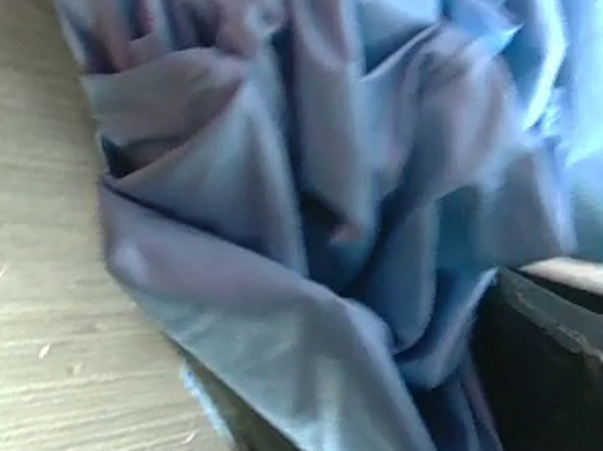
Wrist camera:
Query: what's the real distance pixel (270,337) to the umbrella @ (328,98)
Result: Straight line: 0.031 m.
Query: How far is the umbrella @ (328,98) from me, looking through this camera?
Result: Roughly 0.103 m.
Query: 0.08 m: is pixel (444,352) farther than that from the camera? Write 1 for yes and 0 for no.
Result: 1
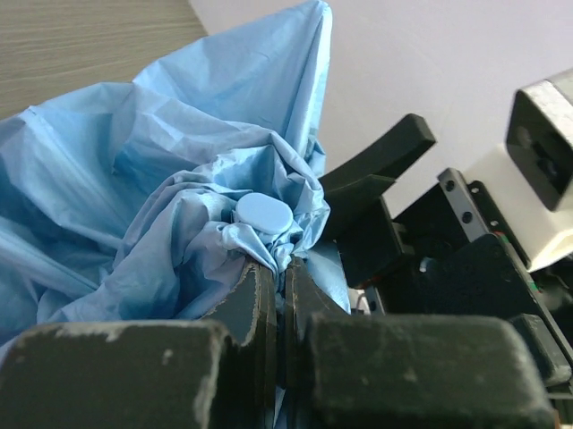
Query: what's the real distance the round light-blue cap @ (264,214) to pixel (466,50)
Result: Straight line: 0.597 m.
Query: How far is the round light-blue cap @ (264,214) from me, looking through this camera?
Result: Roughly 0.140 m.
Query: 0.3 m: is pixel (404,304) farther than that from the camera? Write 1 for yes and 0 for no.
Result: 0
